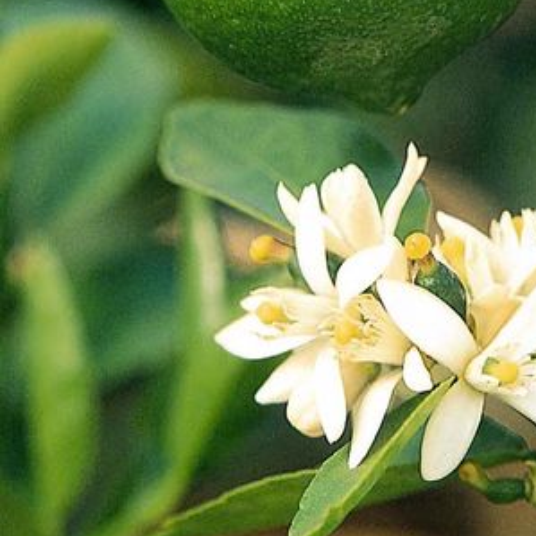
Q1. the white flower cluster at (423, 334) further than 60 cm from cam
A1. no

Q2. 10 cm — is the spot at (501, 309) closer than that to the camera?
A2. no

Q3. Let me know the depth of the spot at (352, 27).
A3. ~31.1 cm

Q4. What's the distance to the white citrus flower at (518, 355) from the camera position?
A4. ~30.2 cm

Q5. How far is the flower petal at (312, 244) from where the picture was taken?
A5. ~30.7 cm

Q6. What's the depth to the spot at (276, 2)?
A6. ~31.0 cm

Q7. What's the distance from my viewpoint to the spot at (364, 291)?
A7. ~31.2 cm

